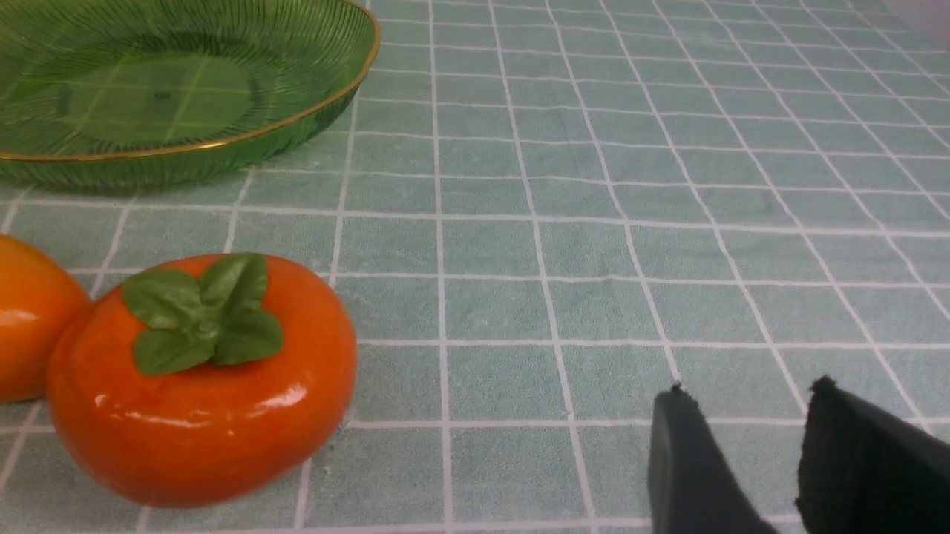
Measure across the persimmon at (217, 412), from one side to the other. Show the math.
Real span ≈ 7.7 cm
Edges: (162, 264), (247, 493)
Span in pixels = √((247 - 162)² + (493 - 264)²) = 244 px
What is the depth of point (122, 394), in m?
0.18
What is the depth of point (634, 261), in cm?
32.7
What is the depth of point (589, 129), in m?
0.41
